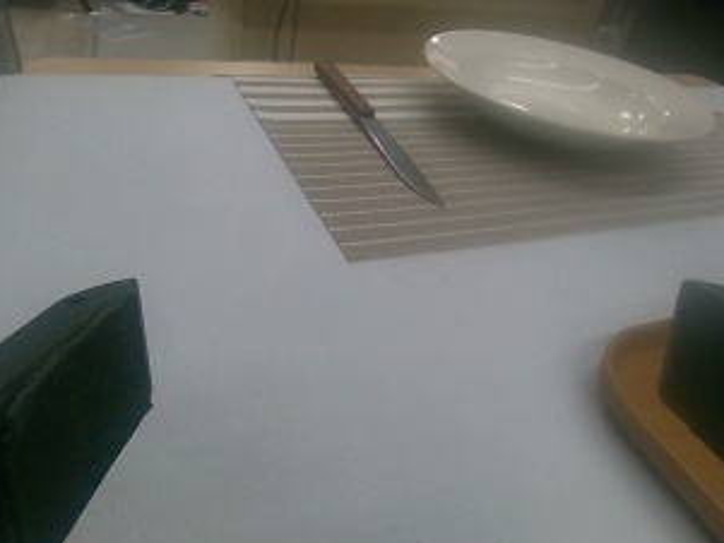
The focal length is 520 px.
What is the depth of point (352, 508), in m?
0.146
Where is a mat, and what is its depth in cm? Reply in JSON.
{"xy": [561, 181], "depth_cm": 32.8}
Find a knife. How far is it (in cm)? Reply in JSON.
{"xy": [378, 130], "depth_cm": 34.3}
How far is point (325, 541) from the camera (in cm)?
13.7
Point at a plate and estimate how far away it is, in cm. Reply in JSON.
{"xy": [566, 82], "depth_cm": 44.6}
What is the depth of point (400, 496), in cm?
15.0
